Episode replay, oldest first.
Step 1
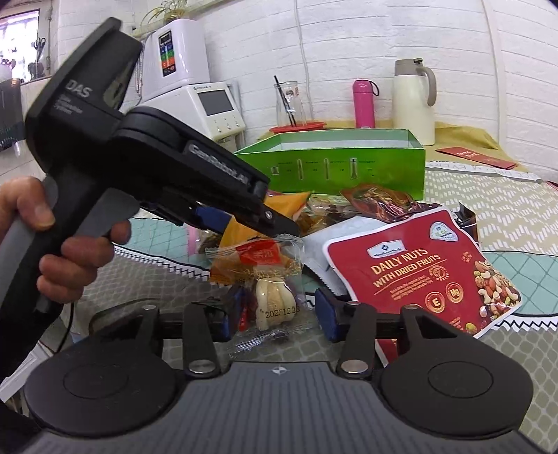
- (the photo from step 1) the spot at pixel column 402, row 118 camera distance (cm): 64.2
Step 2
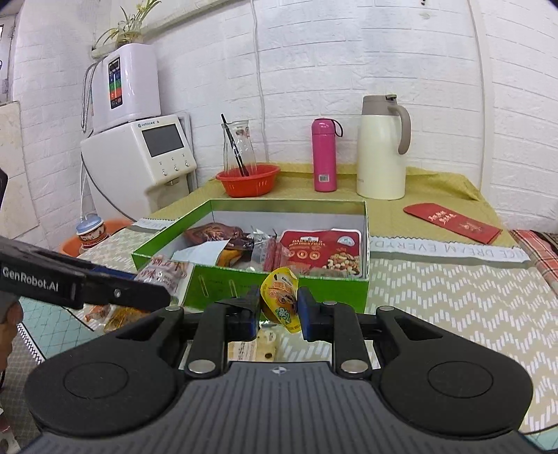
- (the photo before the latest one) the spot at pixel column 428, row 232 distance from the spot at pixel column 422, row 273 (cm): 5.2
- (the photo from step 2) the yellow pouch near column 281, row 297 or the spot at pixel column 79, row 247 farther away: spot at pixel column 79, row 247
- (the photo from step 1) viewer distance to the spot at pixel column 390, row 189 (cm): 31.3
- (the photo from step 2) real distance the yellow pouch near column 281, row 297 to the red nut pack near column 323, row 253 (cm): 22.3
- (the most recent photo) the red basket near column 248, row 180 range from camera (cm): 66.0
